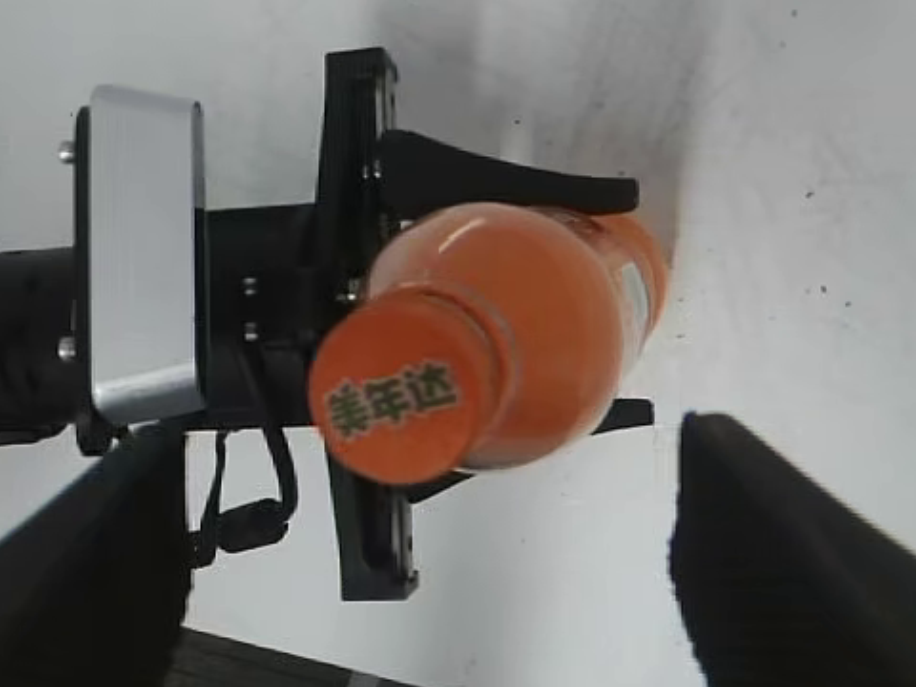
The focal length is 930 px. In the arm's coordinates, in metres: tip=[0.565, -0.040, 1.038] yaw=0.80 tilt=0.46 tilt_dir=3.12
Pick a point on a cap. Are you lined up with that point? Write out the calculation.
Cap: at (409, 388)
Where the gripper would land: (495, 433)
Gap right in the image: about -0.012 m
Gap up in the image: about 0.008 m
Image right, in the arm's axes = (cos(yaw), sin(yaw)) = (cos(0.80), sin(0.80)) = (0.697, 0.717)
Image up, in the arm's axes = (-sin(yaw), cos(yaw)) = (-0.717, 0.697)
Move = gap right * image right + gap up * image up = -0.012 * (0.697, 0.717) + 0.008 * (-0.717, 0.697) = (-0.014, -0.003) m
Goal = tip + move = (0.565, -0.040) + (-0.014, -0.003) = (0.551, -0.043) m
Length of the move = sqrt((-0.014)^2 + (-0.003)^2) = 0.014 m
Lined up (within 0.02 m)? 0.014 < 0.02, so yes
